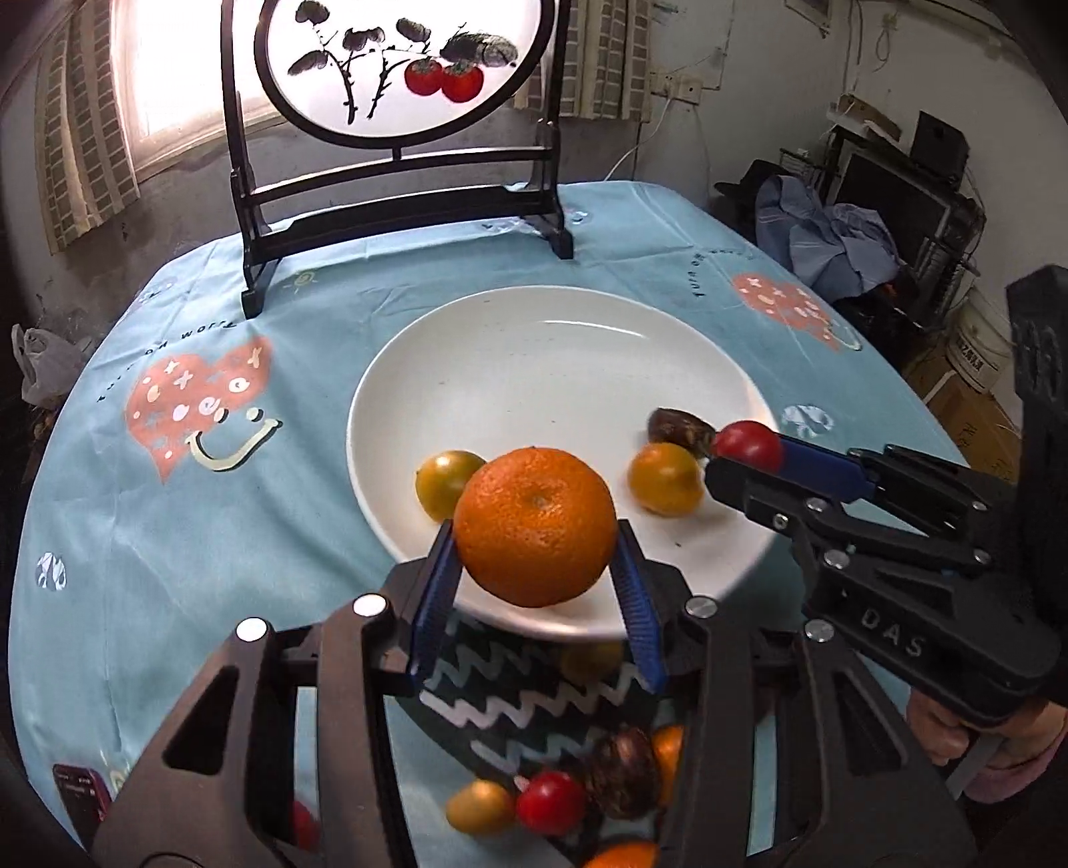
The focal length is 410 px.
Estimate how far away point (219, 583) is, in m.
0.165
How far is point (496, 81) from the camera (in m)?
0.301
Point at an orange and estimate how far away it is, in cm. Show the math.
Location: (535, 517)
Opposite edges: (458, 549), (613, 505)
Size in the image = sqrt((613 - 458)**2 + (549 - 505)**2) = 161 px
Physical size ~ 4.2 cm
Distance = focal length * physical size / size in the image = 410 * 4.2 / 161 = 10.7 cm
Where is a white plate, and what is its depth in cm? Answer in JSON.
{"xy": [569, 368], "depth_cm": 28.9}
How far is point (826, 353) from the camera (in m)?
0.329
